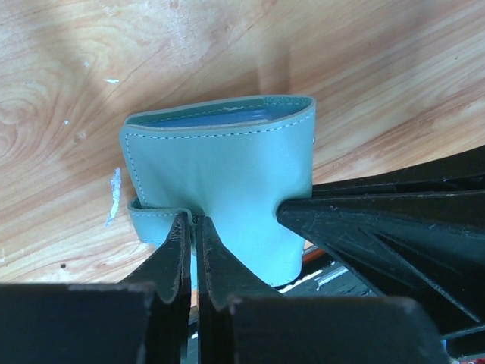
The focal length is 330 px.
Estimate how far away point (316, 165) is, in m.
0.187
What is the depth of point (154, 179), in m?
0.141
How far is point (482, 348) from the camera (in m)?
0.114
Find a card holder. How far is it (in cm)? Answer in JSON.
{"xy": [217, 155], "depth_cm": 13.1}
